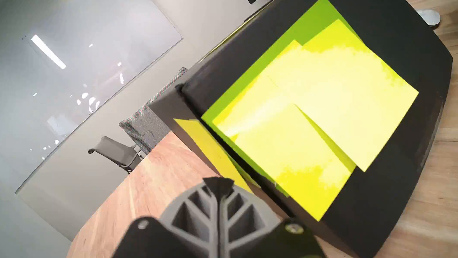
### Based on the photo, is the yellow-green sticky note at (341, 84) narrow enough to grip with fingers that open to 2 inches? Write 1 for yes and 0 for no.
0

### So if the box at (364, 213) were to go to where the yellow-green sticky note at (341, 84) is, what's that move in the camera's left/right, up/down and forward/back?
0.4 inches left, then 3.0 inches up, then 0.4 inches forward

